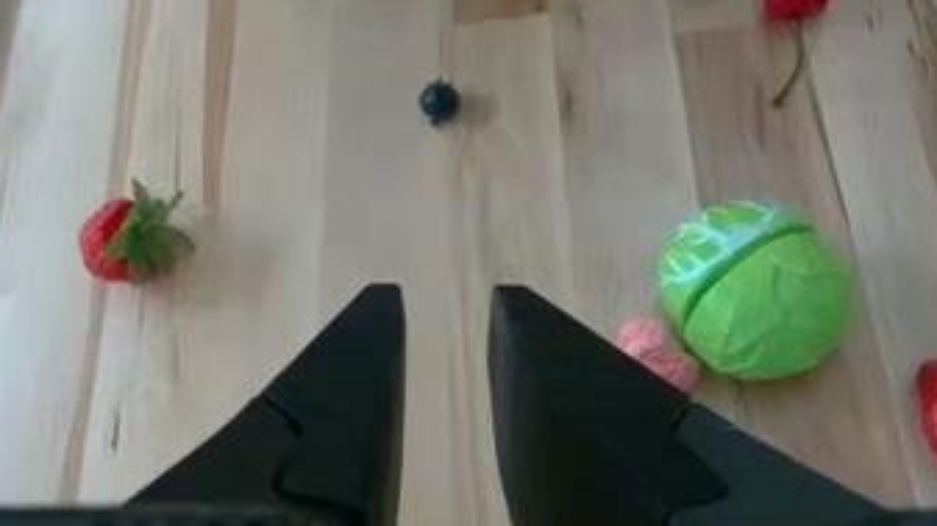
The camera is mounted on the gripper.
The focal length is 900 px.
1. Viewing this image upside down (turned, not mirrored), which side of the green ball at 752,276 is the strawberry at 129,240 on, left or right?
[A] left
[B] right
B
2. After mirroring the image left-to-right, would the green ball sit to the right or left of the strawberry at 129,240?
[A] right
[B] left
B
